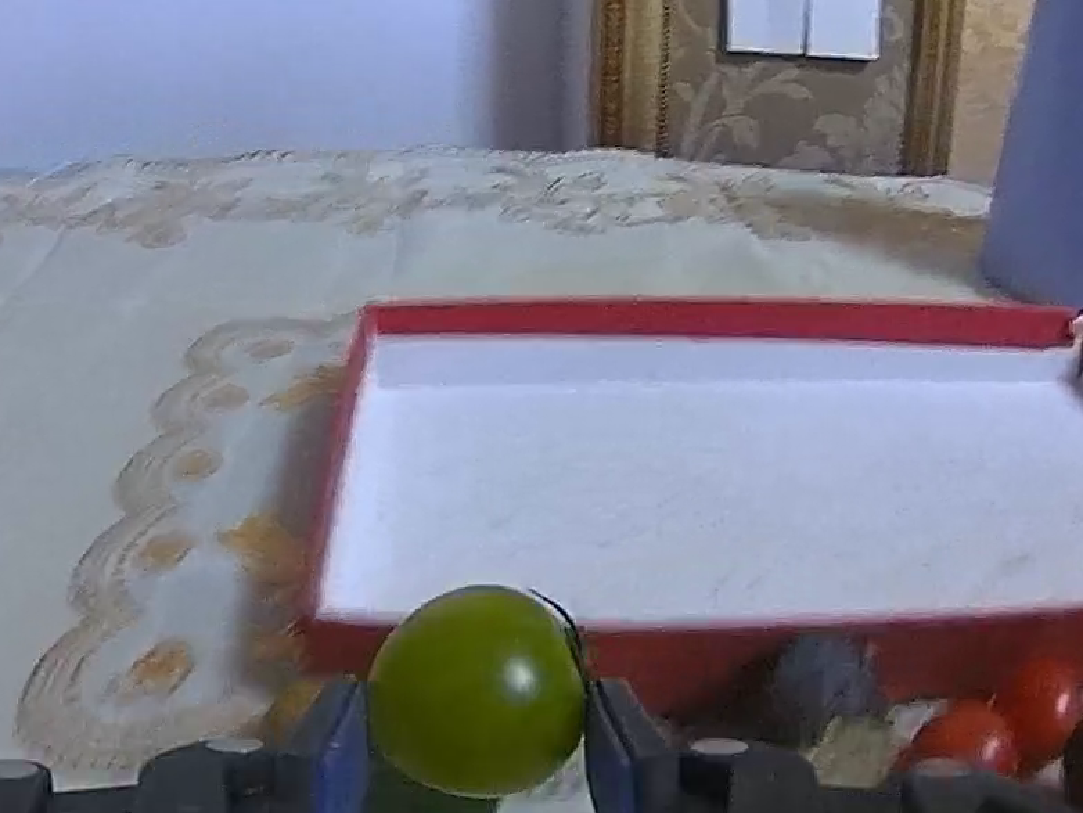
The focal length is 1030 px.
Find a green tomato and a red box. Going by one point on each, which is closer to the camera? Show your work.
Green tomato: at (475, 683), depth ≈ 14.4 cm
Red box: at (975, 489), depth ≈ 33.5 cm
Comparison: 14.4 < 33.5
Answer: green tomato
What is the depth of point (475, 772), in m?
0.144
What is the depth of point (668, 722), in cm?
24.4
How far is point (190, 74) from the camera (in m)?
0.940
